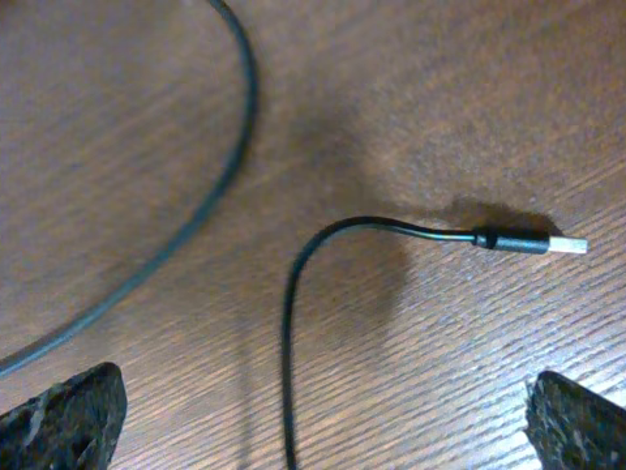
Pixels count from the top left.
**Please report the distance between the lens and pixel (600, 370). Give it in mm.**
approx. 132 millimetres

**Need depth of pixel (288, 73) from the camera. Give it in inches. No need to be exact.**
approx. 6 inches

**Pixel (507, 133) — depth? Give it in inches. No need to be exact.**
approx. 5 inches

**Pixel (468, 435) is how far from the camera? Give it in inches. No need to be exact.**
approx. 5 inches

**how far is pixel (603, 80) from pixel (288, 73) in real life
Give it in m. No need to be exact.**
approx. 0.10 metres

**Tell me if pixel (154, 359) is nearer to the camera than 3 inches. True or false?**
false

